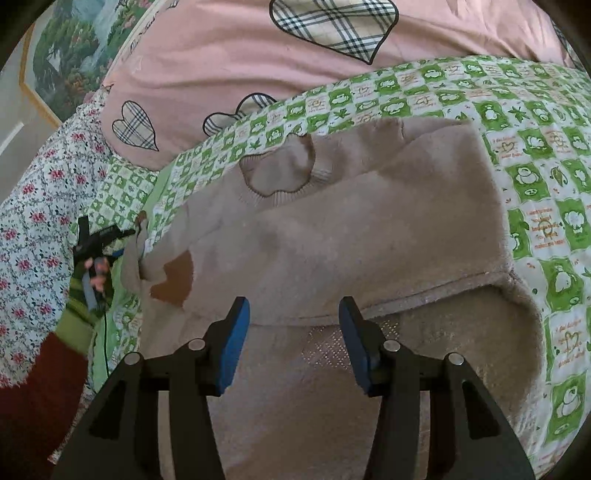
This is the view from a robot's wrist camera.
> Depth estimate for the surface at [336, 91], please. In cm, please.
about 31.4 cm
> Is it more than 43 cm from the camera to the surface at [384, 229]?
nope
> Estimate the distance that separates the surface at [433, 348] and the surface at [398, 240]. In cm, please.
about 8.9 cm
> From where this photo was taken, how far away is the surface at [349, 410] in cm?
about 12.1 cm
> Is the surface at [173, 234] farther from the camera than the surface at [332, 101], or is it the other way around?
the surface at [173, 234]
> is the camera less than 22 cm away from the surface at [398, 240]
yep
